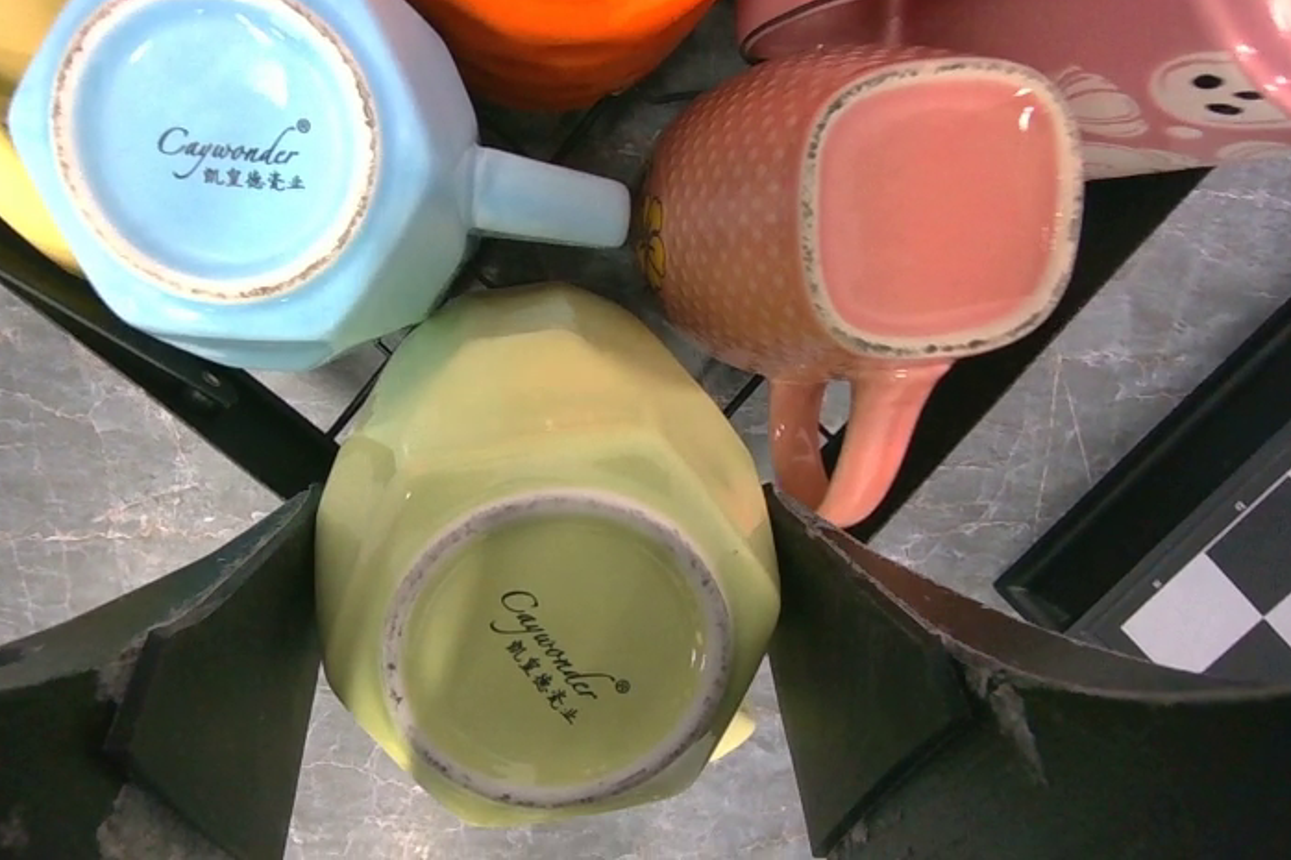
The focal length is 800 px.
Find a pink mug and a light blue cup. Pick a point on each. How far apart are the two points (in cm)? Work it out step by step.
Pink mug: at (1190, 56), depth ≈ 13.0 cm
Light blue cup: at (263, 171), depth ≈ 12.0 cm
Difference in the image plane ≈ 15.0 cm
Depth difference = 13.0 - 12.0 = 1.0 cm
Distance = √(difference in the image plane² + depth difference²) = √(15.0² + 1.0²) = 15.0 cm
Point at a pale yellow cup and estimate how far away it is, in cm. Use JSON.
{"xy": [546, 568], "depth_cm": 10.5}
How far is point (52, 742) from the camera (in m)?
0.06
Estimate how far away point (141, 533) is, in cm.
26.7
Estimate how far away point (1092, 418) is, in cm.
28.6
